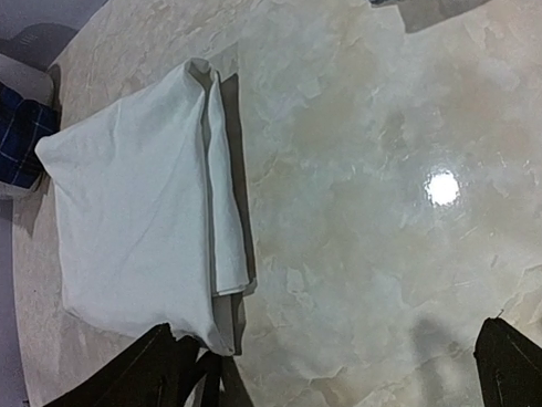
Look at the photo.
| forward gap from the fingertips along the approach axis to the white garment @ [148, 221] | 0.161 m. |
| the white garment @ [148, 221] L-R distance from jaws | Left: 0.136 m. |
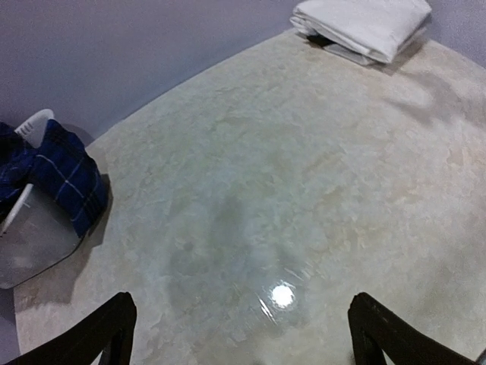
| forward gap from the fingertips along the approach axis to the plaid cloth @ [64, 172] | 0.223 m. |
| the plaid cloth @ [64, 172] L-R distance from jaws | Left: 0.253 m. |
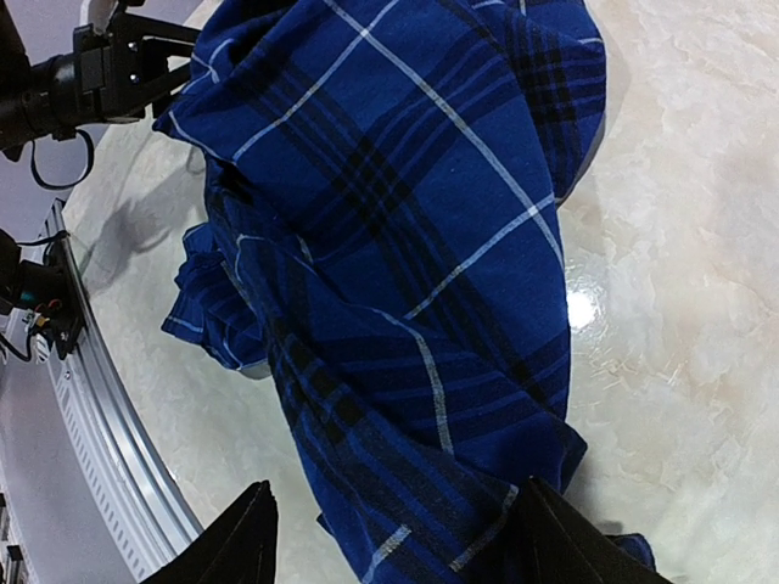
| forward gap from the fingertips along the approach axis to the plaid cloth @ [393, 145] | 0.128 m. |
